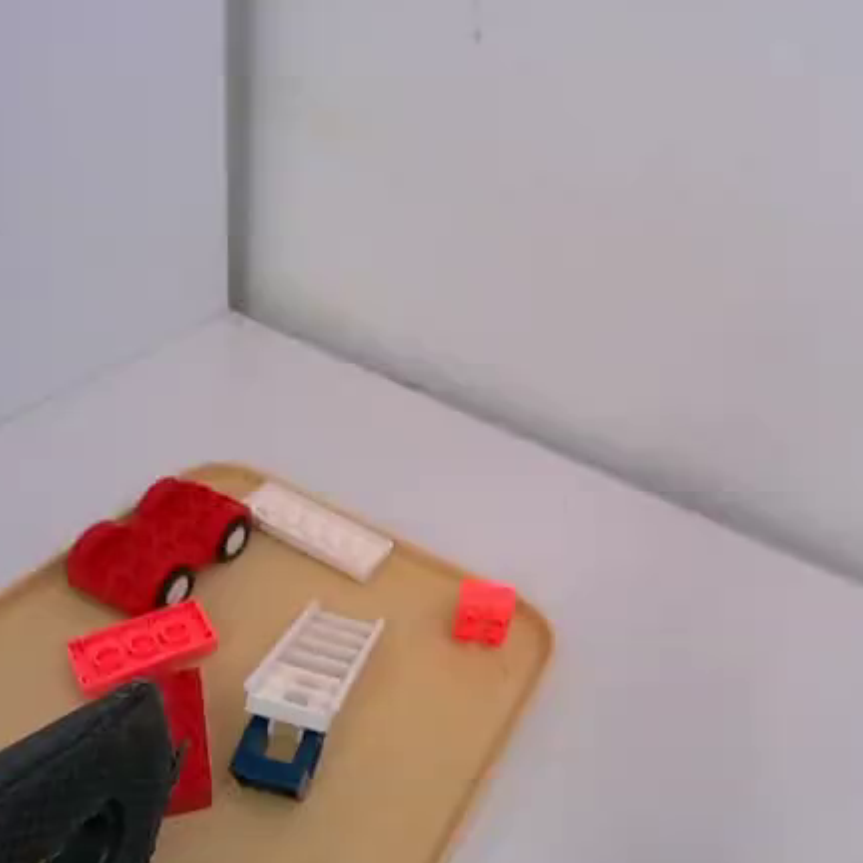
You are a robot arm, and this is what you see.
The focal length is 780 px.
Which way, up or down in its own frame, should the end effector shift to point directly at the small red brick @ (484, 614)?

down

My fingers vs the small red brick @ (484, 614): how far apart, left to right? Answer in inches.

left 1.5

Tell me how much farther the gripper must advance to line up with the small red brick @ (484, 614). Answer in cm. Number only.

28.4

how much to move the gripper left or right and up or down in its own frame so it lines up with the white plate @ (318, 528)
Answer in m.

left 0.145, then down 0.196

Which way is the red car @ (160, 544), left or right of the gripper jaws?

left

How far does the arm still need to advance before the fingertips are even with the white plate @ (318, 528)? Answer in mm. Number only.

344

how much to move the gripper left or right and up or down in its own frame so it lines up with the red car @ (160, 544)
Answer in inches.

left 8.5, then down 6.7

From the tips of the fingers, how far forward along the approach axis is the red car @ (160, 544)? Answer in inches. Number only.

11.4

